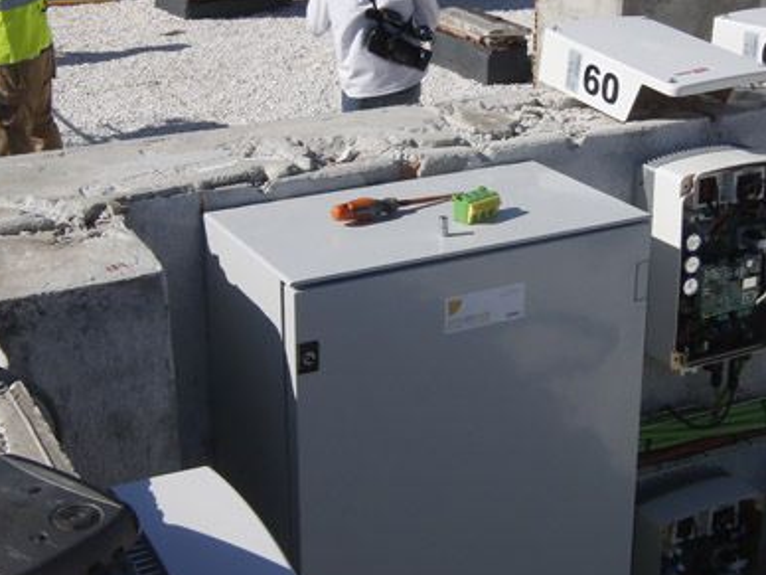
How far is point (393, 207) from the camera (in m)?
3.516
